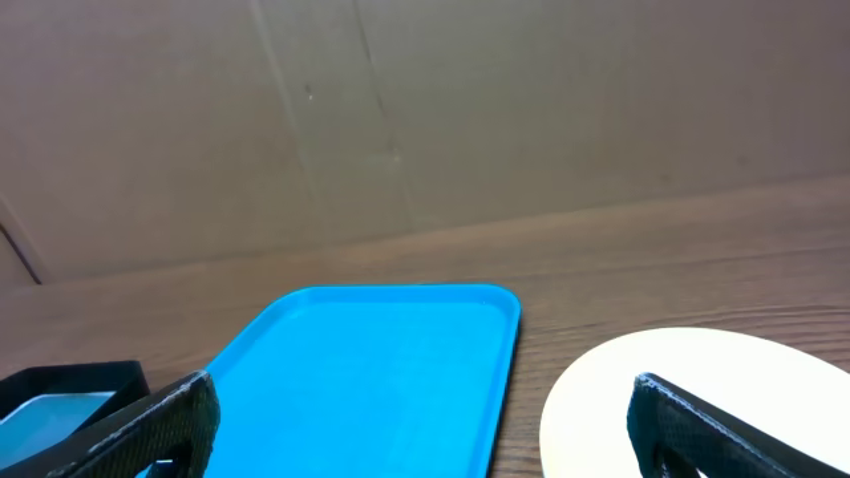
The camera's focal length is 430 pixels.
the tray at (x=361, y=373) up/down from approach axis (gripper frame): Down: 7.9 inches.
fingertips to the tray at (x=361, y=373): 12.2 inches.
